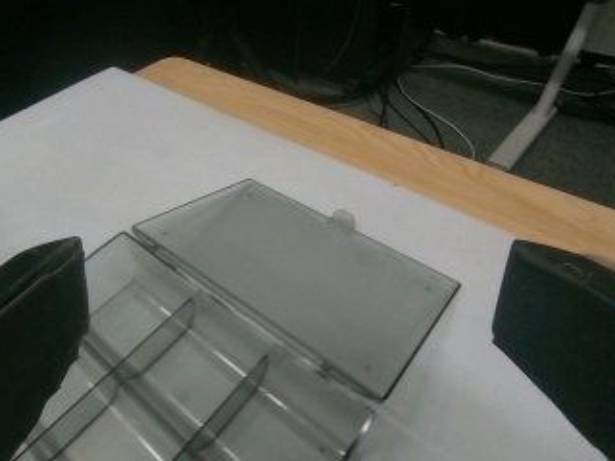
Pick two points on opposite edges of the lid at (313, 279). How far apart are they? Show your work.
Physical span ≈ 19.9 cm
Edge pixels: (190, 204), (420, 344)
Span in the image = √((420 - 190)² + (344 - 204)²) = 269 px
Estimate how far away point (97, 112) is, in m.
0.464
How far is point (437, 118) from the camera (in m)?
1.511
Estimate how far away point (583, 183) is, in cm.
121.8
